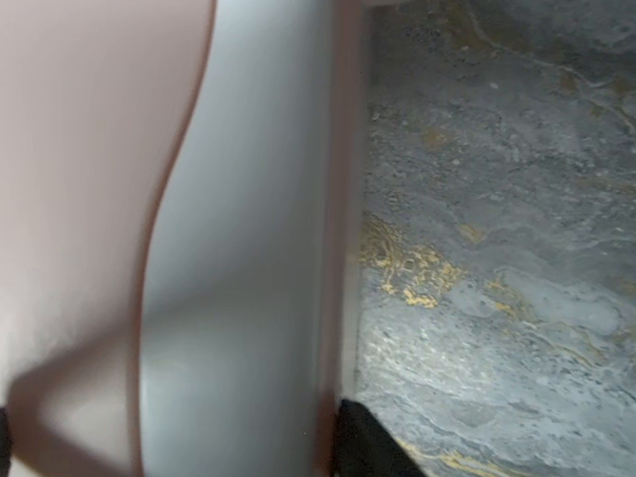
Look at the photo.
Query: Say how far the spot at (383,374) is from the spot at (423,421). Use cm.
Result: 2.4
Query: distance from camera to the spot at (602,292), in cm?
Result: 22.4
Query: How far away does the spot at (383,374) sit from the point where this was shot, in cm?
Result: 24.4
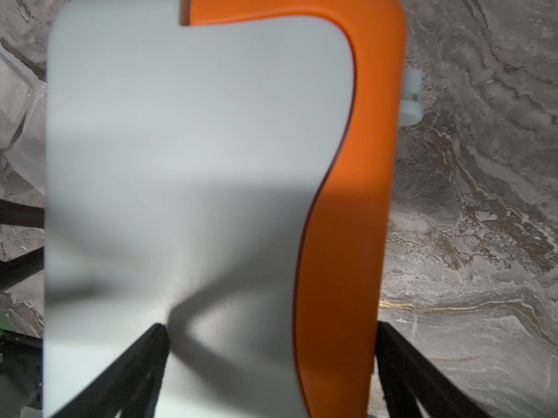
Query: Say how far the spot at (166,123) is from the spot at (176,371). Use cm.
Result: 9.1
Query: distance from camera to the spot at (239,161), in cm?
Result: 8.1
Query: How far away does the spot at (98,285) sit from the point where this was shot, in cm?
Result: 9.9
